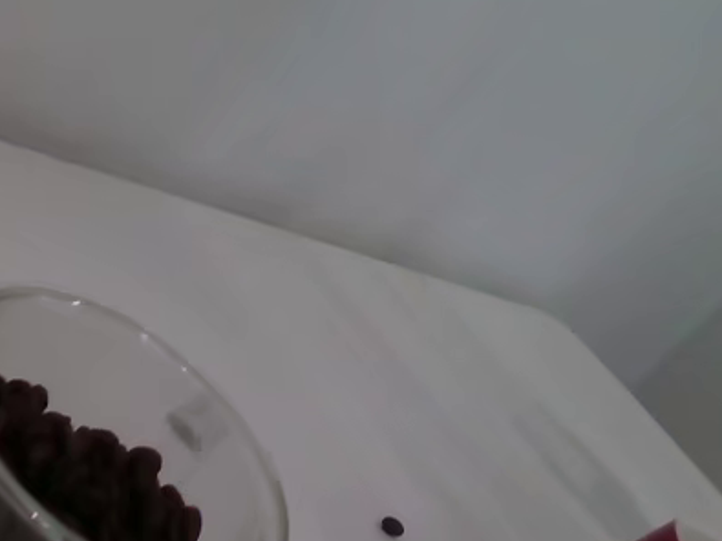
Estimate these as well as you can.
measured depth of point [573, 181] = 32.0 in
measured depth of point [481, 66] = 25.9 in
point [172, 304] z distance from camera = 18.9 in
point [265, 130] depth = 23.4 in
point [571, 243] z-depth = 34.7 in
